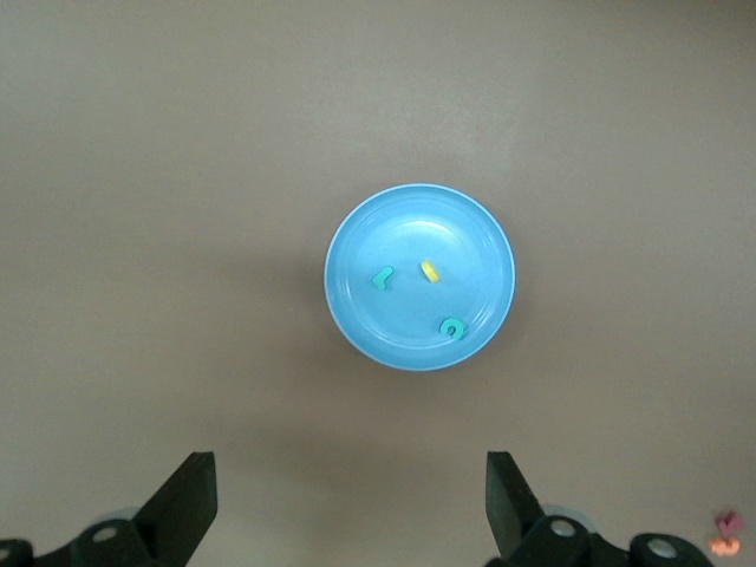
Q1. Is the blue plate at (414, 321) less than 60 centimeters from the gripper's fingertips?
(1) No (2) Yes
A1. 2

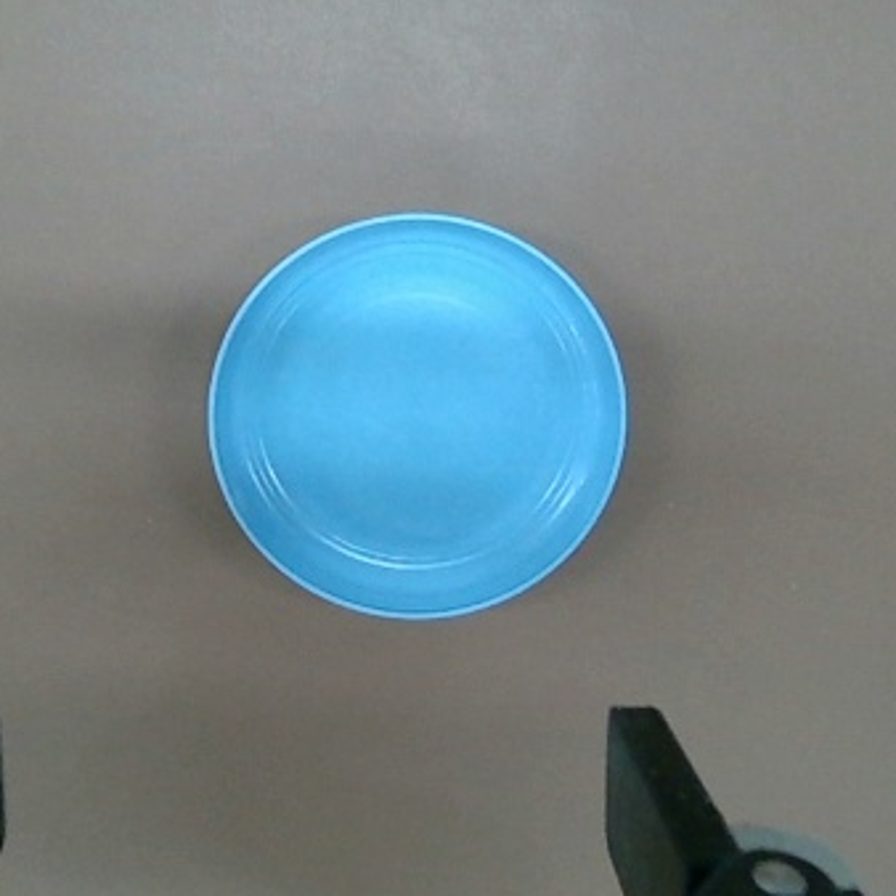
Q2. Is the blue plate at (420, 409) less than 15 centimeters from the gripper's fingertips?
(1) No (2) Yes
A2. 1

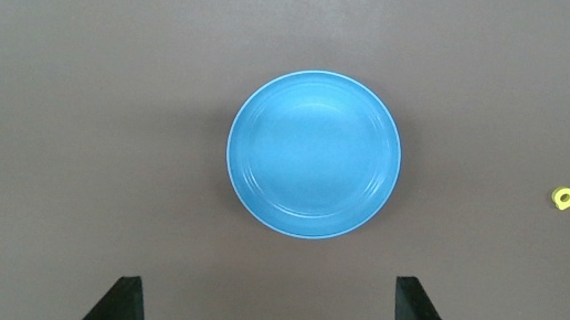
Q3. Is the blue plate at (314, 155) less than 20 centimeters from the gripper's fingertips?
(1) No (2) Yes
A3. 1

